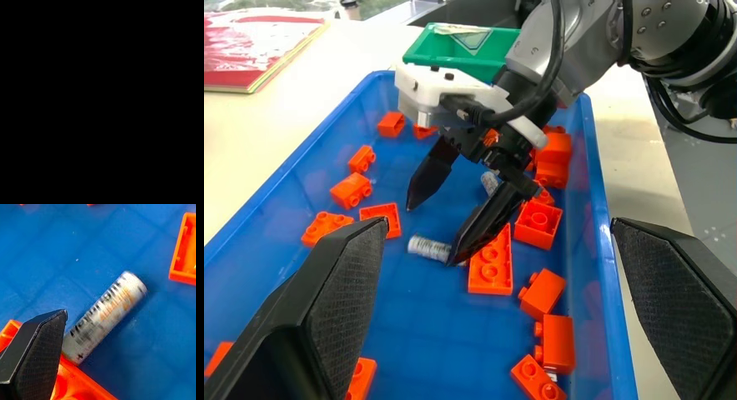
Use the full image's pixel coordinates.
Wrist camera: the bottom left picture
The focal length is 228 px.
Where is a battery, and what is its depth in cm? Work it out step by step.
Position in the image: (104, 317)
Endpoints: (65, 356), (139, 278)
Size in pixels = √((139 − 65)² + (356 − 278)²) = 108 px
Physical size ≈ 5.1 cm
Distance = focal length × physical size / size in pixels = 228 × 5.1 / 108 = 10.8 cm
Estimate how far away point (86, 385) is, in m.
0.099
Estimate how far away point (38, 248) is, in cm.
14.1
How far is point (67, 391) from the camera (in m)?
0.099
